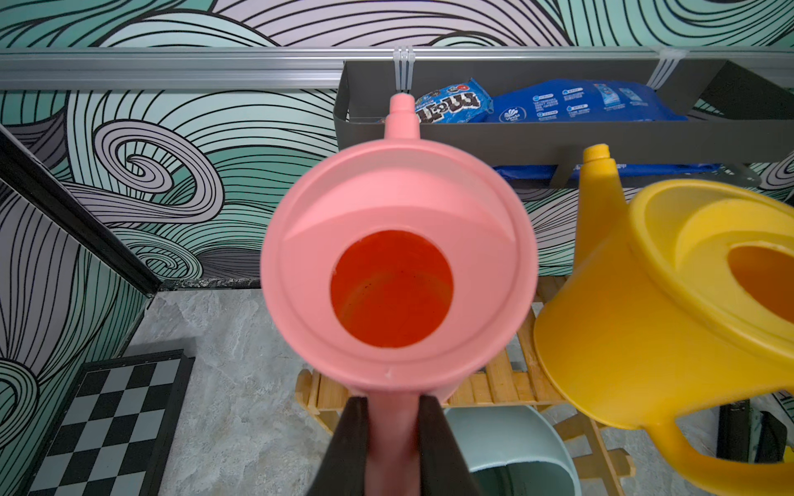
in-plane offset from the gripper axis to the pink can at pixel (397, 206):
right by 2 mm / up by 55 mm
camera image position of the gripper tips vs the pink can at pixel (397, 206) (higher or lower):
lower
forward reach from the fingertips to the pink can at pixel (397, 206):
38 mm
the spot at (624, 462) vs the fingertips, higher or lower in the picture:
lower
